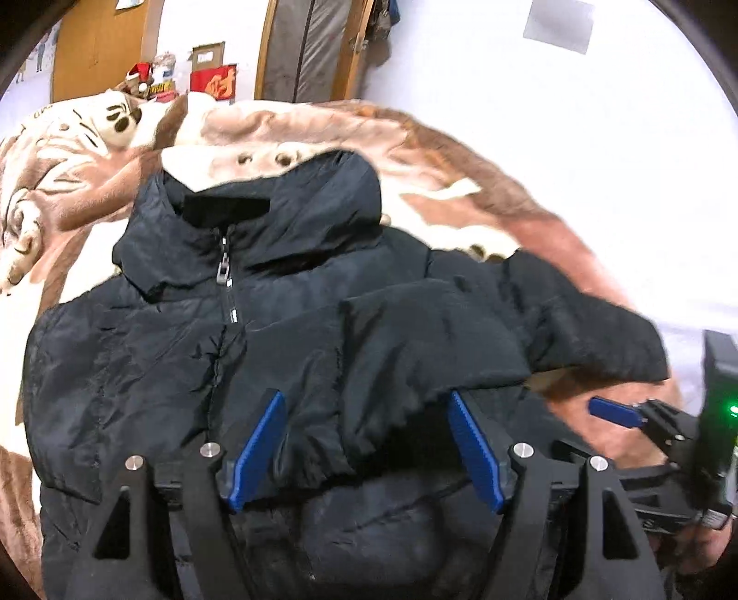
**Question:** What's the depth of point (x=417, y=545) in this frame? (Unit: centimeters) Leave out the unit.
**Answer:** 13

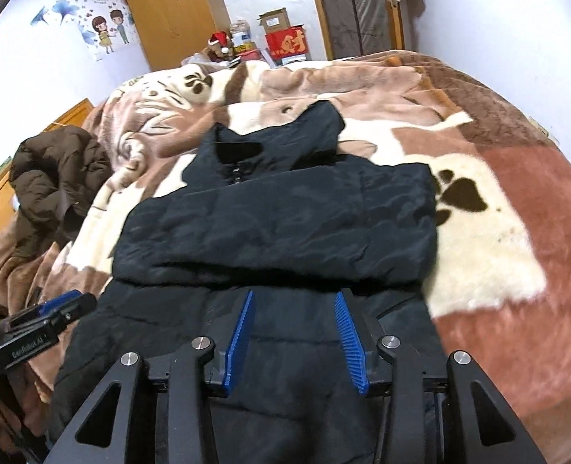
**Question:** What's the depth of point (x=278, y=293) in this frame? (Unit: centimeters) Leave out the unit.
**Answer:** 26

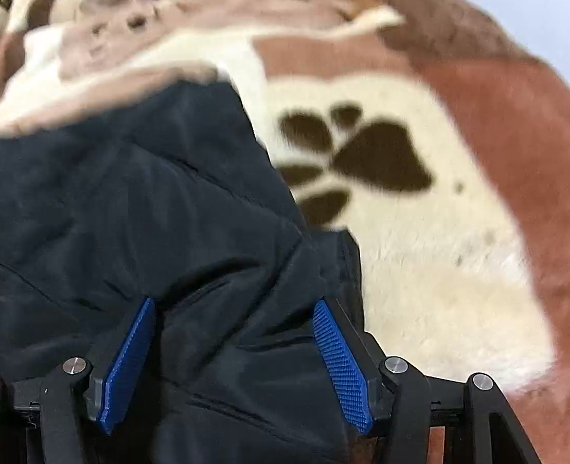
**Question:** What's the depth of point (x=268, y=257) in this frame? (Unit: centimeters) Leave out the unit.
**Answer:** 12

